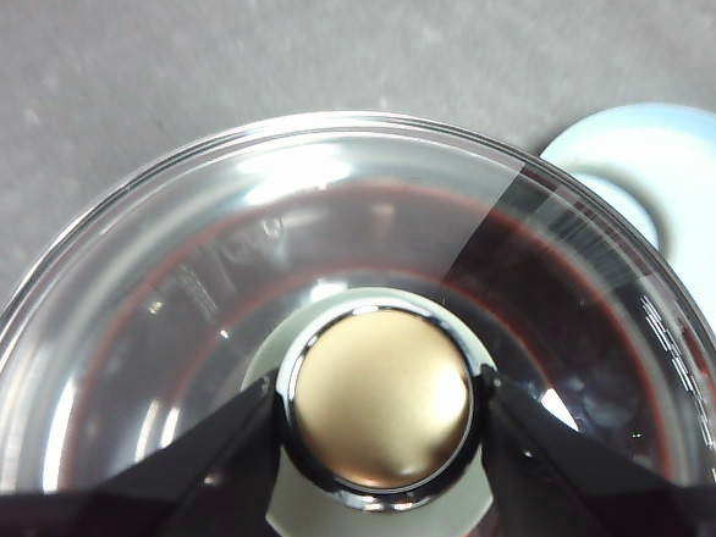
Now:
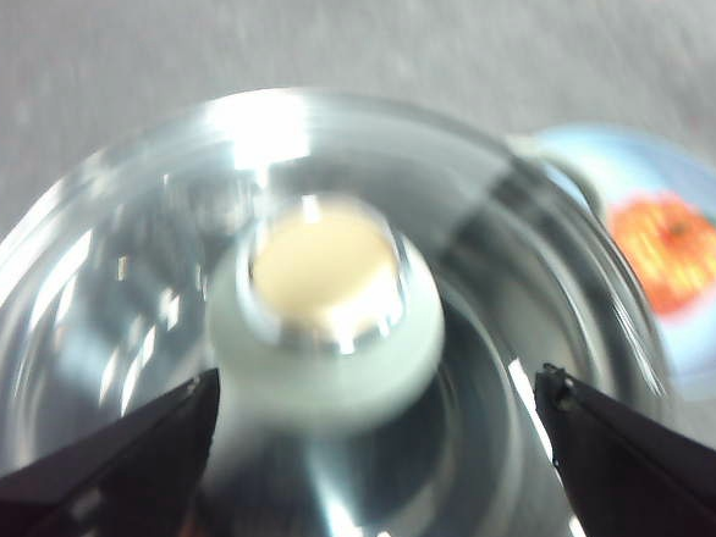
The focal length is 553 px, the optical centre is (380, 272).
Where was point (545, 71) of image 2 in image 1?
[588, 33]
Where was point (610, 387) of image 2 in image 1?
[682, 447]
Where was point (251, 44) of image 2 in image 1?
[264, 21]
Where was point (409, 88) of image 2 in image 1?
[439, 63]
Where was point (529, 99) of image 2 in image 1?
[571, 68]
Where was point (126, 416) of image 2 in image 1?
on the gripper
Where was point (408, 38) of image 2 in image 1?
[435, 2]
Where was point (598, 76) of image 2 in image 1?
[647, 36]
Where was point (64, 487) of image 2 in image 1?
on the gripper
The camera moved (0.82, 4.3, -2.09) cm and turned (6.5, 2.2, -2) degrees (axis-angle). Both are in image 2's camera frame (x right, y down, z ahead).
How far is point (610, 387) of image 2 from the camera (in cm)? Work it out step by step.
Match in image 1: (682, 447)
Lens distortion: small
Without the rotation = (682, 447) rotated by (-6.5, -2.2, 2) degrees = (660, 525)
Shift in y = 525 - 387 = 138 px
Pixels from centre = 525 - 272 = 253 px
Depth = (focal length * move down - pixels from centre * move ahead) / shift = (553 * 4.3 - 253 * (-2.09)) / 138 = (2377.9 - (-528.77)) / 138 = 2906.67 / 138 = 21.1 cm
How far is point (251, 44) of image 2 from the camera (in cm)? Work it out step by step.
Match in image 1: (264, 21)
Lens distortion: small
Without the rotation = (264, 21) rotated by (-6.5, -2.2, 2) degrees = (255, 87)
Shift in y = 87 - 44 = 43 px
Pixels from centre = 87 - 272 = -185 px
Depth = (focal length * move down - pixels from centre * move ahead) / shift = (553 * 4.3 - (-185) * (-2.09)) / 43 = (2377.9 - 386.65) / 43 = 1991.25 / 43 = 46.3 cm
